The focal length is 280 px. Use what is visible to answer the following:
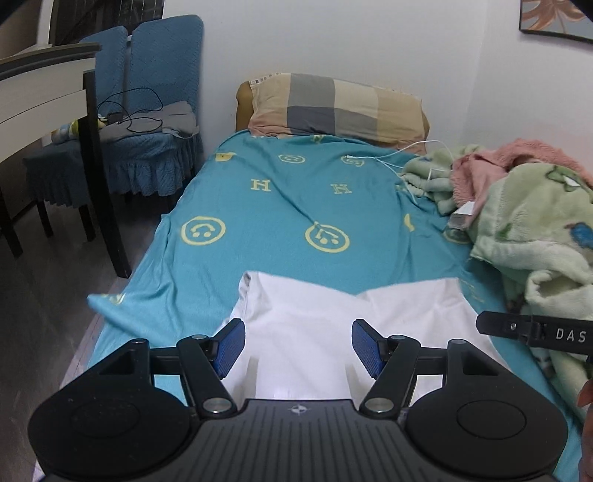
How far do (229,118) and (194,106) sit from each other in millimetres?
178

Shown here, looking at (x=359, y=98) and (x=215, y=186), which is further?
(x=359, y=98)

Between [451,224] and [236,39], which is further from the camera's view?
[236,39]

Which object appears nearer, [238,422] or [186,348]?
[238,422]

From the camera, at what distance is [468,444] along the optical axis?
1.60 inches

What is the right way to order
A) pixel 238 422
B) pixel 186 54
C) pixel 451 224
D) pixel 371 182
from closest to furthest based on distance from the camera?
pixel 238 422, pixel 451 224, pixel 371 182, pixel 186 54

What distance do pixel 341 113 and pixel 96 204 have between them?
0.859 m

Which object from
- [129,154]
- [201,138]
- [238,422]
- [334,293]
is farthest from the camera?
[201,138]

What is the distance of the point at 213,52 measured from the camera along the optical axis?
3.036 ft

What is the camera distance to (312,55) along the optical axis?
0.951 m

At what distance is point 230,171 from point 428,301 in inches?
20.11

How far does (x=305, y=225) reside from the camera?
46.5 cm

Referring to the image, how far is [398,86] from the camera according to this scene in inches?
40.33

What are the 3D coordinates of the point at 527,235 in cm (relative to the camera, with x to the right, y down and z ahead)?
(35.3, -3.6, 32.1)

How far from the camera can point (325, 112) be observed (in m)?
0.872

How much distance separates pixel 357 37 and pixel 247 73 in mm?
508

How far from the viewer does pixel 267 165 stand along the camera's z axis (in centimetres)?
64.8

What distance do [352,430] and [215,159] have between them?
0.754 metres

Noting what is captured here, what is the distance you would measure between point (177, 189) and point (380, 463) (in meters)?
1.070

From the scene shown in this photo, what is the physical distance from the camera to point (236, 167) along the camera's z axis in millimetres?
631

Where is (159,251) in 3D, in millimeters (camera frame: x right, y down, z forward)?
(-210, -12, 378)

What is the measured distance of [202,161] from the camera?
1.232 m

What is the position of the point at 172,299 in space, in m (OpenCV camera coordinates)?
(-0.150, 0.047, 0.304)
